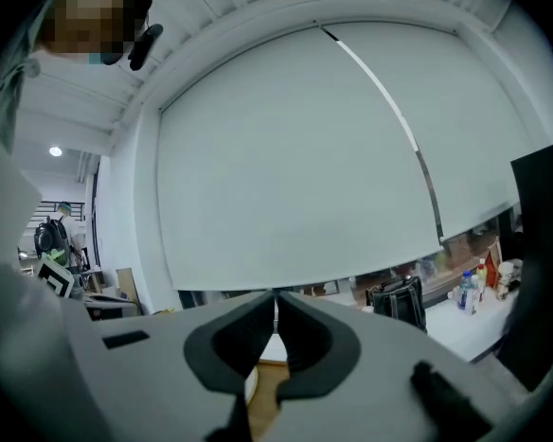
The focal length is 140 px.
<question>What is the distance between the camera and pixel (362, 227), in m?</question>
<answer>0.57 m</answer>
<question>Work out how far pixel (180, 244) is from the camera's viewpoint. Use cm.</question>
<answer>91 cm</answer>
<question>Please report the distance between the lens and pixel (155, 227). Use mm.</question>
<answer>981 mm</answer>
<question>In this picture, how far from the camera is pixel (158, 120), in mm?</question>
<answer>1094 mm</answer>
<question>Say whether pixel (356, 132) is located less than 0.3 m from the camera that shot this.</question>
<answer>No</answer>
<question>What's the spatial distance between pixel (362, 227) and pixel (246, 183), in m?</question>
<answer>0.60 m</answer>
